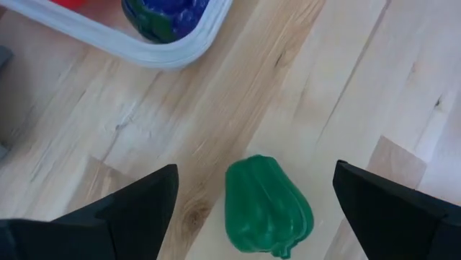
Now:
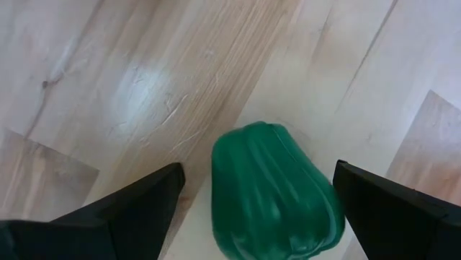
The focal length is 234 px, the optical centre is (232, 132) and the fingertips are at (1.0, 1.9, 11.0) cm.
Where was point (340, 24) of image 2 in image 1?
[314, 91]
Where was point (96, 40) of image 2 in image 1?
[152, 100]
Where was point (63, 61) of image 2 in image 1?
[130, 112]
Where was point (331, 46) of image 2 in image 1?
[308, 106]
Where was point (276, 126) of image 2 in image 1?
[269, 158]
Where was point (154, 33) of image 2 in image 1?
[188, 97]
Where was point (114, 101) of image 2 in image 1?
[160, 139]
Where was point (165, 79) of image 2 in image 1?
[194, 126]
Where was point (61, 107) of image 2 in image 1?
[126, 142]
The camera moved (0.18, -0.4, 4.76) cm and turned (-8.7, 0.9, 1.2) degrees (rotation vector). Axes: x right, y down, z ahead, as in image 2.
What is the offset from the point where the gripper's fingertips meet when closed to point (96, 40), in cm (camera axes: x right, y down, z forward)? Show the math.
Same point in image 1: (152, 100)
Lens distortion: small
Corrected for the turn = (152, 100) rotated by (8.7, -0.9, -1.2) degrees = (144, 64)
Disparity in x = 144 - 96 = 48 px
Pixels from centre = 144 - 232 = -88 px
Depth = (focal length · move right - pixels from centre · move ahead) / disparity = (234 · 0.18 - (-88) · 4.76) / 48 = (42.12 - (-418.88)) / 48 = 461 / 48 = 9.6 cm
Right of the camera = (x - centre x) · depth / focal length = (96 - 232) · 9.6 / 234 = -5.6 cm
Down from the camera = (y - centre y) · depth / focal length = (40 - 132) · 9.6 / 234 = -3.8 cm
From the fingertips = (right, down, depth) - fingertips = (-5.6, -3.8, 9.6) - (1.0, 1.9, 11.0) = (-6.6, -5.7, -1.4) cm
Between the fingers? no
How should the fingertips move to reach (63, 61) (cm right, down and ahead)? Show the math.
Same point in image 1: (130, 112)
Lens distortion: small
Corrected for the turn = (130, 112) rotated by (8.7, -0.9, -1.2) degrees = (122, 77)
Disparity in x = 122 - 63 = 59 px
Pixels from centre = 122 - 232 = -110 px
Depth = (focal length · move right - pixels from centre · move ahead) / disparity = (234 · 0.18 - (-110) · 4.76) / 59 = (42.12 - (-523.6)) / 59 = 565.72 / 59 = 9.6 cm
Right of the camera ≈ -7.1 cm
Down from the camera ≈ -3.0 cm
From the fingertips = (right, down, depth) - fingertips = (-7.1, -3.0, 9.6) - (1.0, 1.9, 11.0) = (-8.1, -4.9, -1.4) cm
Between the fingers? no
